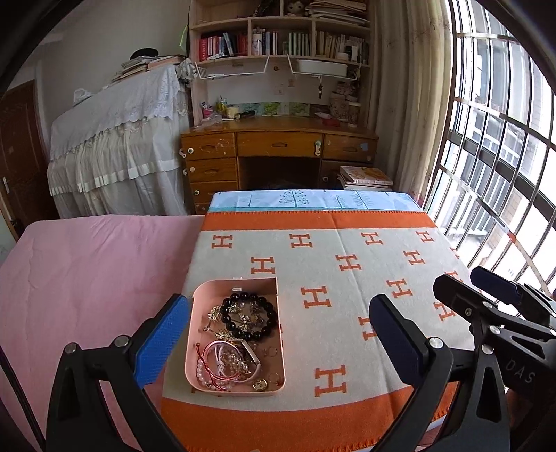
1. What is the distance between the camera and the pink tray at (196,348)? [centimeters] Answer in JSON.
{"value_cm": 25.1}
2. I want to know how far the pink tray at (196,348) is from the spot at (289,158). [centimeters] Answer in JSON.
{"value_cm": 124.5}
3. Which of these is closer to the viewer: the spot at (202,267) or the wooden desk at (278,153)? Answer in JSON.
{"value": "spot at (202,267)"}
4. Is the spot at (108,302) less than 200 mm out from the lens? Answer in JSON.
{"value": false}
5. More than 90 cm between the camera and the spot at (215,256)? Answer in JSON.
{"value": false}
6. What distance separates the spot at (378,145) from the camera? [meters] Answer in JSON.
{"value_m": 1.110}
